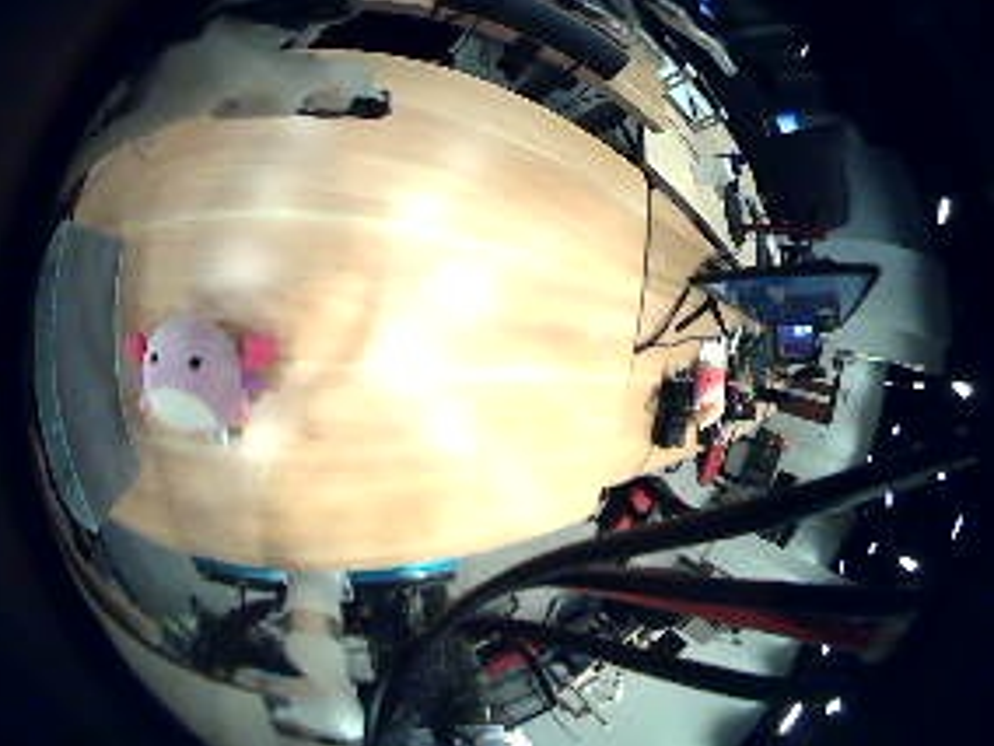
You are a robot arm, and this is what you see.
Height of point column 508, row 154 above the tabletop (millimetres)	0
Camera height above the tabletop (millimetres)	309
